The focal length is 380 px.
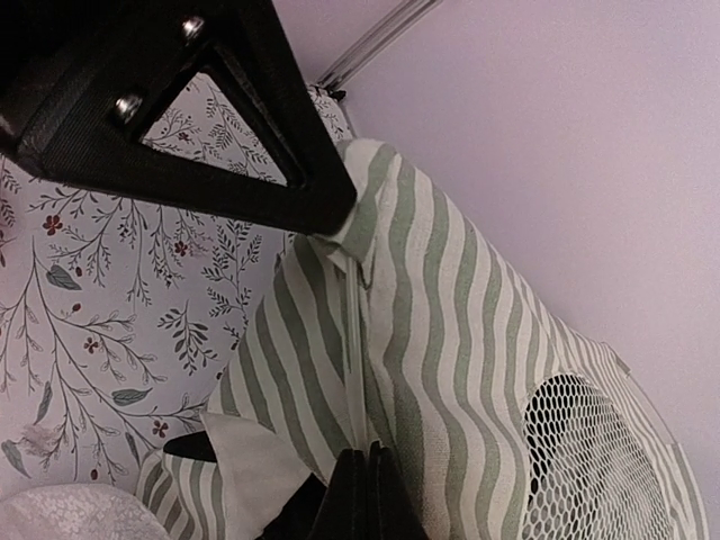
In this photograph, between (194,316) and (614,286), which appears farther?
(614,286)

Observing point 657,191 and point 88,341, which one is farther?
point 657,191

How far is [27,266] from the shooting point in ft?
0.744

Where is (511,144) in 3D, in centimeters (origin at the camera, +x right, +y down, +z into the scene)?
(20.5, -17.0, 48.3)

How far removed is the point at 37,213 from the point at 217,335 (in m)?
0.202

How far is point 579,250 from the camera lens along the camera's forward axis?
439 mm

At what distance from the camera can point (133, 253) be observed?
30.1 centimetres

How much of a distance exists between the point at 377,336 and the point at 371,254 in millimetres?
26

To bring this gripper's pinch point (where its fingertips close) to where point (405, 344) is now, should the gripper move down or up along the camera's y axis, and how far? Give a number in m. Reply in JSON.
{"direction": "up", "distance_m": 0.028}

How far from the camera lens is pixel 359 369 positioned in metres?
0.105

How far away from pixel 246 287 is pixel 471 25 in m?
0.494

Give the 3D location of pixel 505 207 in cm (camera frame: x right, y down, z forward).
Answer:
(19.8, -8.3, 49.9)

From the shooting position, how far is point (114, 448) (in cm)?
23.0

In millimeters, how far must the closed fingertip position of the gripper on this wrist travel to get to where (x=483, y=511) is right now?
46

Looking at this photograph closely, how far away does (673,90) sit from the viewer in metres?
0.327

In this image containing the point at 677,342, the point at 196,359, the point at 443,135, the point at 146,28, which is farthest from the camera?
the point at 443,135

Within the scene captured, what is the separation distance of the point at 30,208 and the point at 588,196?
601 mm

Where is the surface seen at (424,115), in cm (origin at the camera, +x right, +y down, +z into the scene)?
(9.8, -23.9, 56.4)

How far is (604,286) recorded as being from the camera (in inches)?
16.56

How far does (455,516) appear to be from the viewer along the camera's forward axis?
98mm

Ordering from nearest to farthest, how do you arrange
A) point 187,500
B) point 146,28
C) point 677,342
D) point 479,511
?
point 146,28 < point 479,511 < point 187,500 < point 677,342

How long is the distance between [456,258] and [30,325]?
303 mm

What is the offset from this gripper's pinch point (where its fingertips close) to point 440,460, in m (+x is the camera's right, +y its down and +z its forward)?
(0.022, 0.005, 0.009)

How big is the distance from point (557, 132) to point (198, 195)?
49.2 centimetres

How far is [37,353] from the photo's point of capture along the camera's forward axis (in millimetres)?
213

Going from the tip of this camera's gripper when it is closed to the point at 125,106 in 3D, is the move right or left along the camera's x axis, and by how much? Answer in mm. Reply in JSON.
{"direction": "left", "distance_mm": 47}

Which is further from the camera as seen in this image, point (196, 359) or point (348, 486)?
point (196, 359)
